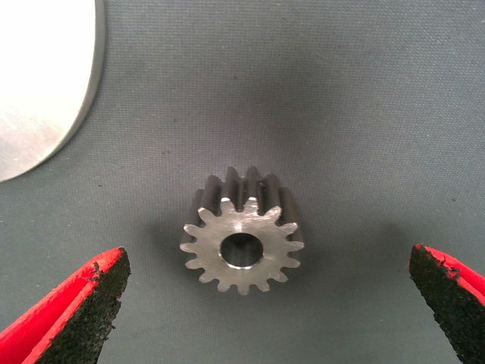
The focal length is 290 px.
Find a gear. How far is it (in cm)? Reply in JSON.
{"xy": [243, 219], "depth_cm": 9.1}
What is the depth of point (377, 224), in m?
0.121
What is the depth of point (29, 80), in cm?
8.9
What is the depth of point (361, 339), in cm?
15.5
